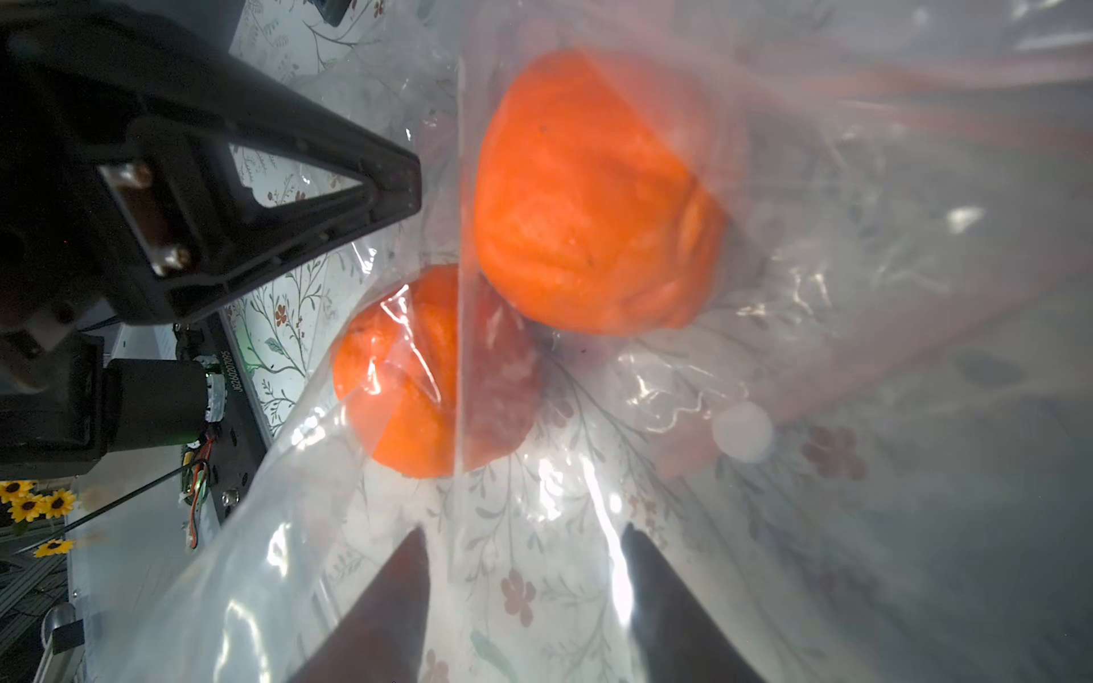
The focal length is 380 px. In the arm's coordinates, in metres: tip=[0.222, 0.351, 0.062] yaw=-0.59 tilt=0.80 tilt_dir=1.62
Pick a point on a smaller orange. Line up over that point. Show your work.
Smaller orange: at (377, 359)
Spot straight below the gripper: (608, 505)
Error right in the picture ≈ -0.060 m
Error up in the picture ≈ 0.048 m
Picture right, in the arm's axes = (cos(yaw), sin(yaw)) = (cos(-0.59), sin(-0.59)) = (0.831, -0.556)
Picture up, in the arm's axes = (-sin(yaw), cos(yaw)) = (0.556, 0.831)
Move = error right · picture right + error up · picture up = -0.060 · (0.831, -0.556) + 0.048 · (0.556, 0.831) = (-0.023, 0.073) m
Goal = tip + move = (0.222, 0.351) + (-0.023, 0.073) = (0.199, 0.424) m
Length of the move = √((-0.023)² + 0.073²) = 0.077 m
Lined up before the move (within 0.02 m)? 0.077 ≥ 0.02, so no
